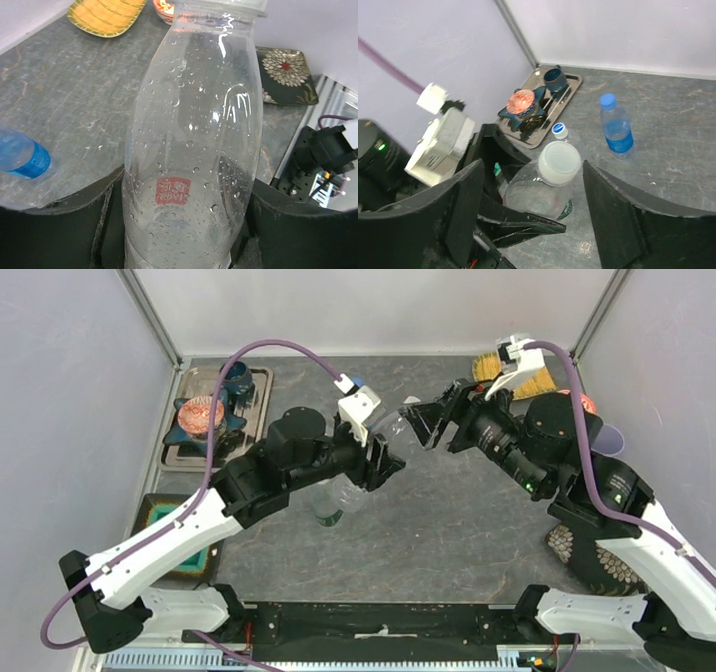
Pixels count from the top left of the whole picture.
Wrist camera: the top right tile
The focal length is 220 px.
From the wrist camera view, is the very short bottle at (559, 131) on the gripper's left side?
Nope
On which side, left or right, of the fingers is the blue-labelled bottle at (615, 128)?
Right
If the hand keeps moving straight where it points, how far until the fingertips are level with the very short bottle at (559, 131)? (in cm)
22.8 cm
